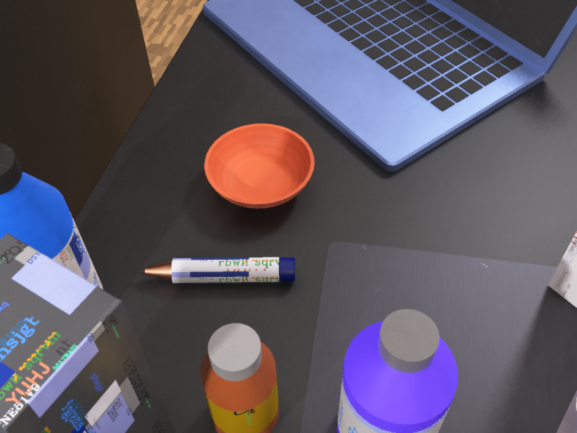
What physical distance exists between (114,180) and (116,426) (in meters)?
0.29

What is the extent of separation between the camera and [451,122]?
23.75 inches

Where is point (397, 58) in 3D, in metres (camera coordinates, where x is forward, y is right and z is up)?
(0.660, 0.109, 0.157)

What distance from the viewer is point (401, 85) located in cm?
63.6

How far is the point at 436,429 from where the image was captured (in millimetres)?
379

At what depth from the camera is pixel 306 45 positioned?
67.7 centimetres

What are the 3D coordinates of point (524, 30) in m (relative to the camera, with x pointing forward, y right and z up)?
(0.654, 0.232, 0.183)

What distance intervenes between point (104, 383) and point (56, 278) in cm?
5.3

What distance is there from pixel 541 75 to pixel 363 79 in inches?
6.79

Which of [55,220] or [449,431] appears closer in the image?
[55,220]

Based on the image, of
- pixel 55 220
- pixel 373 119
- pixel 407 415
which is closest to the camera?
pixel 407 415

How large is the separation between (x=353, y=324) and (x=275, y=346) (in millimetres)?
60

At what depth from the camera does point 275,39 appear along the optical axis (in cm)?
68.3

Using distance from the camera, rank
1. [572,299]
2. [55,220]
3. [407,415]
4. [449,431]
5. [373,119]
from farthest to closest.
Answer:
[373,119] → [572,299] → [449,431] → [55,220] → [407,415]

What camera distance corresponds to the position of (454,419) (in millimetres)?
443

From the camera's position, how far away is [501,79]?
63.9cm

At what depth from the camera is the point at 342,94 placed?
2.063ft

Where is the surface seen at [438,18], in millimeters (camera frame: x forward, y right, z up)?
(700, 158, 209)

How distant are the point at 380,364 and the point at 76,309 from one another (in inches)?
6.19

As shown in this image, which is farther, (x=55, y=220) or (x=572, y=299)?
(x=572, y=299)

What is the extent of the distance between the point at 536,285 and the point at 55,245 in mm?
349

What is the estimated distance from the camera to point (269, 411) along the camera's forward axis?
0.41 meters
